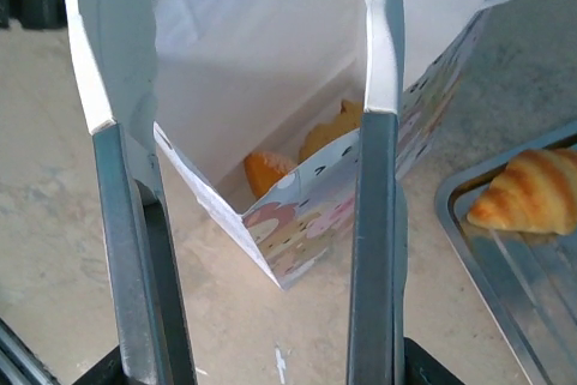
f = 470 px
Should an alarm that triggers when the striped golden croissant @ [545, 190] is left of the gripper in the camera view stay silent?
yes
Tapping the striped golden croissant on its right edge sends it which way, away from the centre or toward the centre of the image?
toward the centre
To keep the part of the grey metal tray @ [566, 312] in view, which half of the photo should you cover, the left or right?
left
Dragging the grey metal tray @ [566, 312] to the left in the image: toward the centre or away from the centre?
toward the centre
